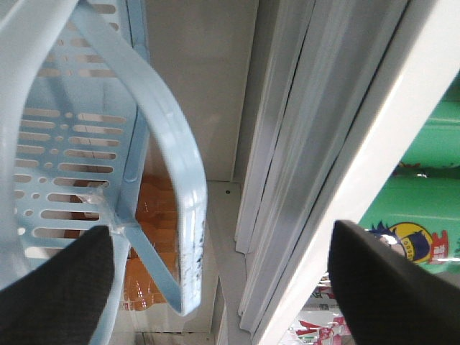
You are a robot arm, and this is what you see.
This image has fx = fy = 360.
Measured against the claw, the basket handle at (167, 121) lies left.
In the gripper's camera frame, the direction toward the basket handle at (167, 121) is up.
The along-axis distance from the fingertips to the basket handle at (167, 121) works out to 1.3 cm.
